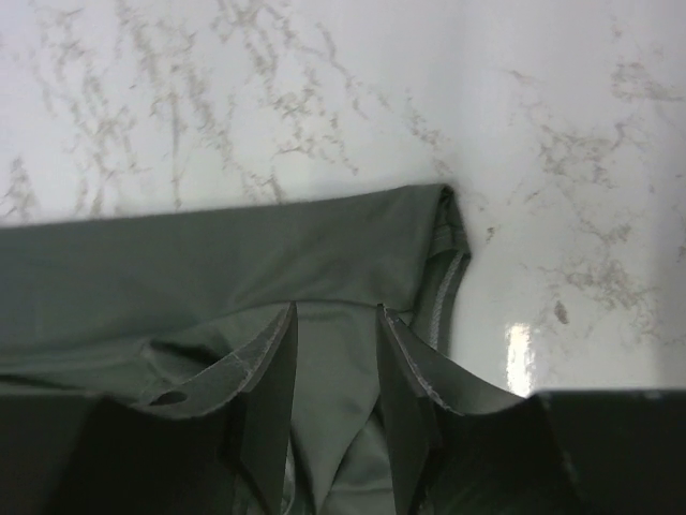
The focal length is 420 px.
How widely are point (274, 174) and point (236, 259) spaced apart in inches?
2.33

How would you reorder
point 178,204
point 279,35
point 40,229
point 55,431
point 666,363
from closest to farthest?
point 55,431, point 666,363, point 279,35, point 178,204, point 40,229

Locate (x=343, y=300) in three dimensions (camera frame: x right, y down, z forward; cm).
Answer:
(0.1, 2.4, 24.2)

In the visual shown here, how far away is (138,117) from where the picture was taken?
0.298 metres

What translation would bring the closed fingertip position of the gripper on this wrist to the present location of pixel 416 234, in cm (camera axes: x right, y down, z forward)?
(4.3, -3.4, 8.2)

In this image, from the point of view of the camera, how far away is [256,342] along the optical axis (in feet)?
0.357

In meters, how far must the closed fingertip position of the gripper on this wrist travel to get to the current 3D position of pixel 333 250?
0.102

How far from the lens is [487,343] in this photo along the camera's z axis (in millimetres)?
230

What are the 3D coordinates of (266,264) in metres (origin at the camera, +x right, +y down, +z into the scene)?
(-0.047, 0.004, 0.263)

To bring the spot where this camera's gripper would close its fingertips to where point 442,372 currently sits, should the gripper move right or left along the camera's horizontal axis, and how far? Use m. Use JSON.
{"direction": "right", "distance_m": 0.023}

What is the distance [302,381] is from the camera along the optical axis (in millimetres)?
254

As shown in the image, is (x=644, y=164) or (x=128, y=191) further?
(x=128, y=191)

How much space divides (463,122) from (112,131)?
248mm

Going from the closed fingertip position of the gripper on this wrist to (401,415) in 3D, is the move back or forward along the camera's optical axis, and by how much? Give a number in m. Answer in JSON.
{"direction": "back", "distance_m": 0.064}

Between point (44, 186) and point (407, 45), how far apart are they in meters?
0.291

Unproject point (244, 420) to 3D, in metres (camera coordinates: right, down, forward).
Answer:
(-0.015, 0.025, 0.065)

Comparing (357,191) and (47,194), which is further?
(47,194)

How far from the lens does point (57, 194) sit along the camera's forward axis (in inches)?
12.61

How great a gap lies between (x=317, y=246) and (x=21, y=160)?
263 mm

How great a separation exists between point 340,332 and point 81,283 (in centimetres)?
20.3

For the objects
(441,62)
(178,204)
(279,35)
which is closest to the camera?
(441,62)

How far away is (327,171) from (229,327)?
0.115 m

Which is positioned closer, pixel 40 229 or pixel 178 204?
pixel 178 204

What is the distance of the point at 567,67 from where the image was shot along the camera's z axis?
0.218 m

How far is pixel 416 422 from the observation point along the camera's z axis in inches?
2.70

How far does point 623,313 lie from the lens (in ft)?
0.691

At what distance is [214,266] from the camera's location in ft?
0.892
